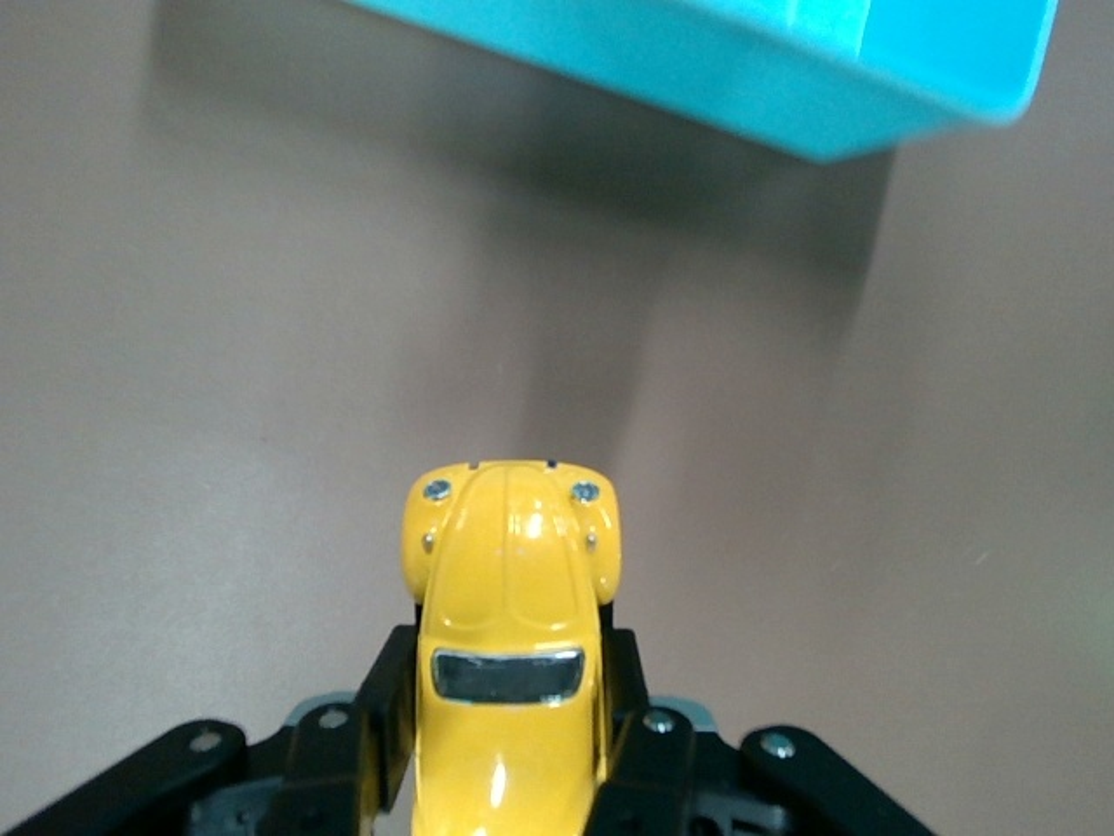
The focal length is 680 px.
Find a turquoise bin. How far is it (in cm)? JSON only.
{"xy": [822, 79], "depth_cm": 23.4}
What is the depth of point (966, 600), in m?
0.38
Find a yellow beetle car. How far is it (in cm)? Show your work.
Pixel: (512, 561)
Edges: (418, 648), (599, 648)
Apparent size = 599 − 418 = 181 px
Actual size ≈ 3.7 cm
Distance = focal length × actual size ÷ apparent size = 680 × 3.7 ÷ 181 = 13.9 cm
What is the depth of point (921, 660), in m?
0.38
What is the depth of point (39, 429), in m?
0.26
